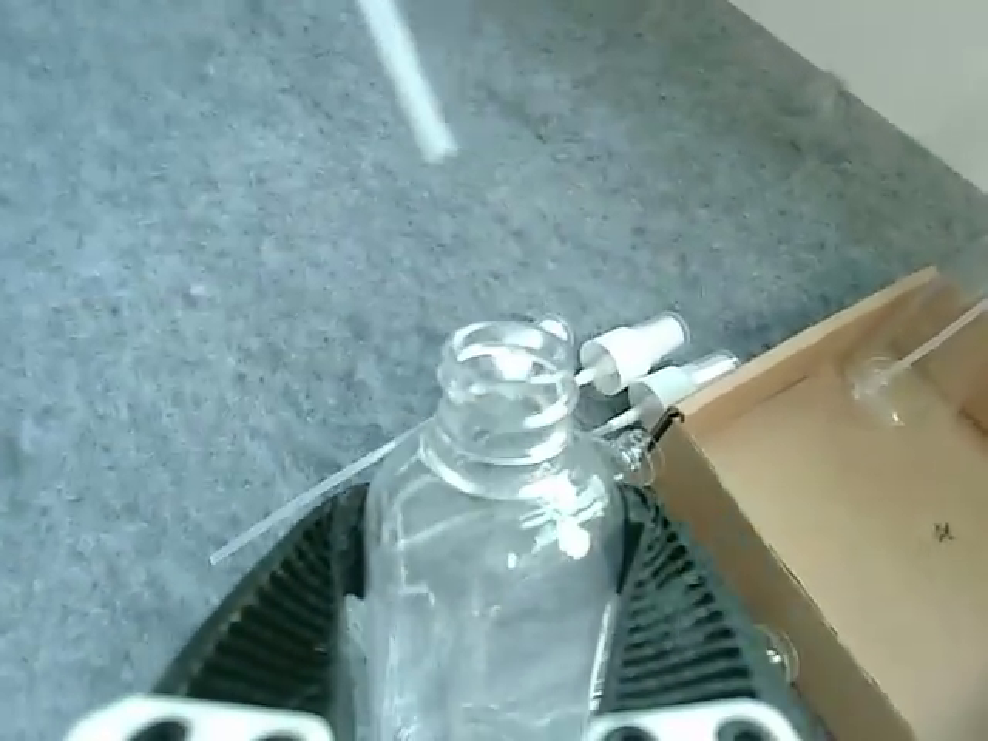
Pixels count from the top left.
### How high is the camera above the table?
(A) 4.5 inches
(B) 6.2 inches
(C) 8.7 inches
(C) 8.7 inches

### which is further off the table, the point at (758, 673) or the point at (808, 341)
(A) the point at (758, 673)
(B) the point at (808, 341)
(A) the point at (758, 673)

